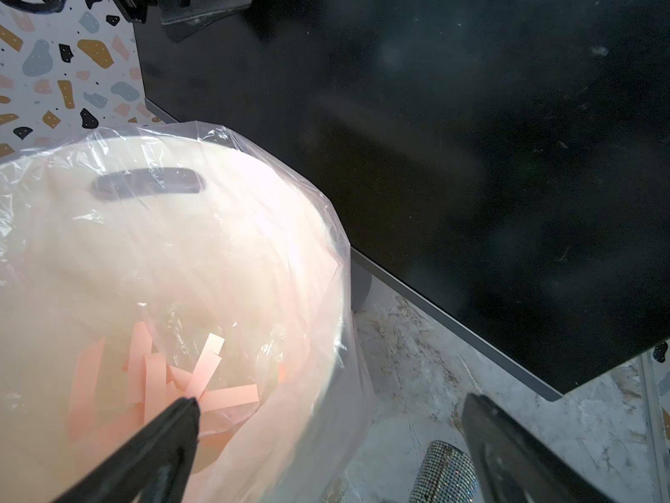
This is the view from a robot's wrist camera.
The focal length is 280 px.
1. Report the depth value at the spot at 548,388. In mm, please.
~260 mm.
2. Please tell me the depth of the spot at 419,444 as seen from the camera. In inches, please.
~15.6 in.
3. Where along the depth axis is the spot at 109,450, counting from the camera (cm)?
~24.0 cm.
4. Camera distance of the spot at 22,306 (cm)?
~20.2 cm.
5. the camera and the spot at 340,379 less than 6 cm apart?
No.
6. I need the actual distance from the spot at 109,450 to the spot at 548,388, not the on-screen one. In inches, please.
~15.5 in.
